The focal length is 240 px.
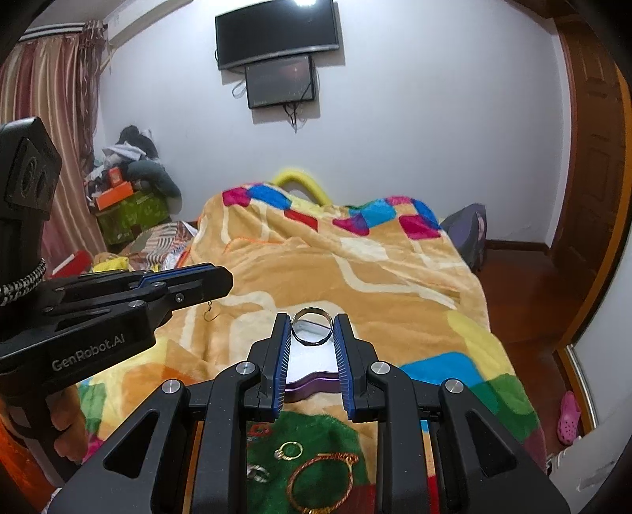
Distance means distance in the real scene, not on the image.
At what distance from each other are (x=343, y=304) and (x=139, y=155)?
5.931ft

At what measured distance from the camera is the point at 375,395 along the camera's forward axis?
7.0 cm

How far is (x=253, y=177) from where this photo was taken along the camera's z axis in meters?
1.51

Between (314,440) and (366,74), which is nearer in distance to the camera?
(314,440)

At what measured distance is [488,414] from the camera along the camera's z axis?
4.7 centimetres

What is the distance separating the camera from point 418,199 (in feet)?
4.62

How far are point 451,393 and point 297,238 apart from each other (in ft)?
1.64

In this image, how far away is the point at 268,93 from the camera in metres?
1.14

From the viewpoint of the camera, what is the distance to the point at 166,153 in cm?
148.3

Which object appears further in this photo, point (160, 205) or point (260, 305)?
point (160, 205)

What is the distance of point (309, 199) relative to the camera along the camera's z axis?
4.942ft

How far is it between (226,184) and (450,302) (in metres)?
1.56

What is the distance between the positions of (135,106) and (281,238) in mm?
1875

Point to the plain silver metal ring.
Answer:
(310, 325)

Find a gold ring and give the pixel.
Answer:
(291, 450)

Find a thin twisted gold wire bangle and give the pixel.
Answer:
(322, 480)

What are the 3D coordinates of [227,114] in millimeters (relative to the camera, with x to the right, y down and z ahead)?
(-517, -943, 1295)

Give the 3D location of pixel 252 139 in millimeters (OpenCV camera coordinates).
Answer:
(-353, -768, 1378)

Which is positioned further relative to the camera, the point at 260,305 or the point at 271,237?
the point at 271,237

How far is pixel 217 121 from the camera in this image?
1.33 metres
